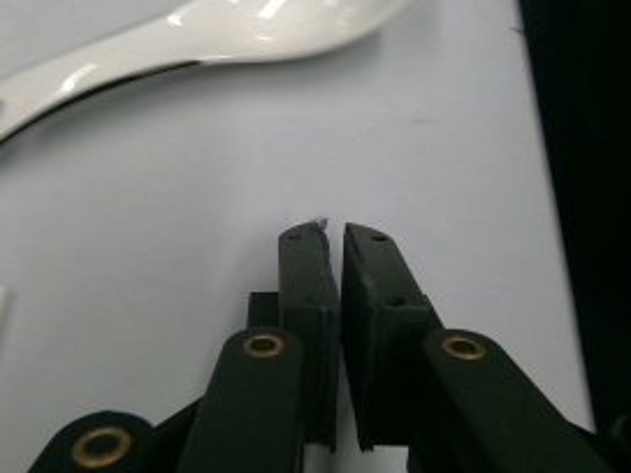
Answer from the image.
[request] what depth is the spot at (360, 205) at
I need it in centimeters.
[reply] 12.3 cm
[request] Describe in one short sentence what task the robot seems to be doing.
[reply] The gripper seems to be positioned near a white spoon, possibly to pick it up.
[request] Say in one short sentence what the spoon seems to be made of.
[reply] It seems to be made of glossy white ceramic or plastic.
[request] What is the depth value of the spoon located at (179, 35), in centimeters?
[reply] 12.1 cm
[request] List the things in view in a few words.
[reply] White spoon, black gripper fingers, white surface.
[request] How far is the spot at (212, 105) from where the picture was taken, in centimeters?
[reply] 12.9 cm
